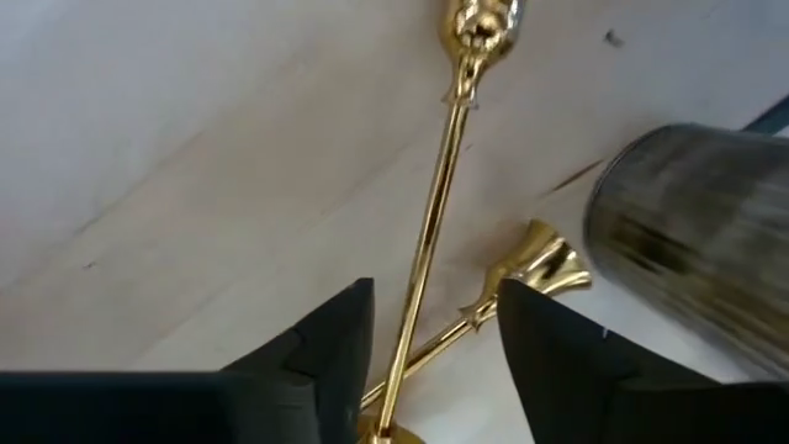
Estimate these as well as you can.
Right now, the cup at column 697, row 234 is 9 cm from the gripper tips.
